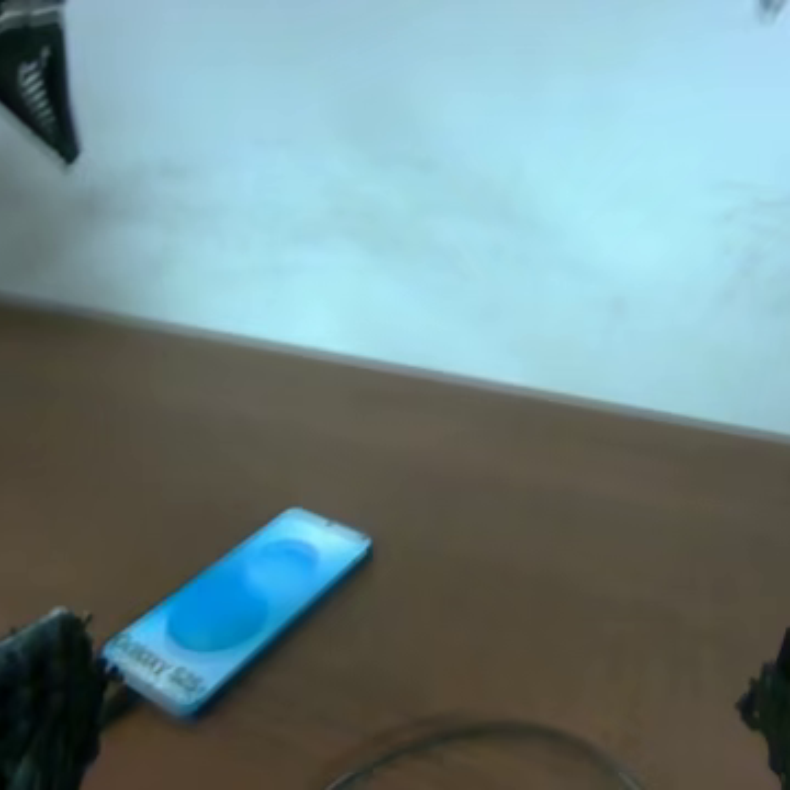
Input: Please estimate the fingertips' distance from the phone. Use millimeters. Leave out the unit.
Output: 334
